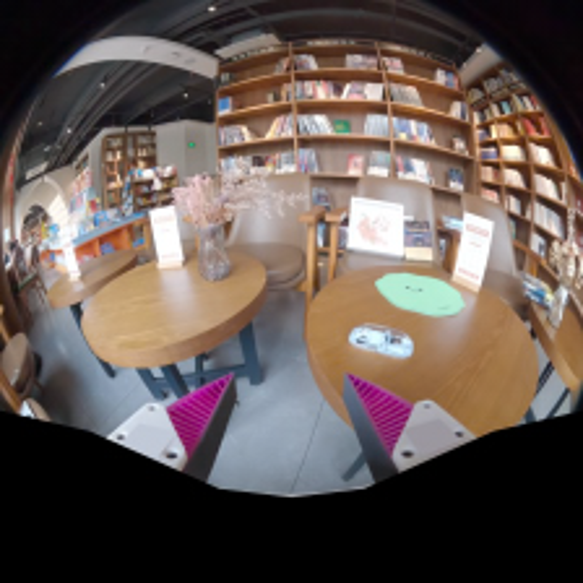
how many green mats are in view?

just one

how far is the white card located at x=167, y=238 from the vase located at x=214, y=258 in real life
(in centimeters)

around 26.4 cm

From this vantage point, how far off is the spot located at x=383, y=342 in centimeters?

around 35.6 cm

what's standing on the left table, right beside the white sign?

glass vase of dried pink flowers

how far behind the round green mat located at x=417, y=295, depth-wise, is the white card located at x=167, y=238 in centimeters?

around 19.1 cm

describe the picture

A fisheye view from a gripper with magenta ribbed fingers, facing wooden tables and chairs in a room lined with bookshelves, with a flower vase, signs and a green mat on the tables.

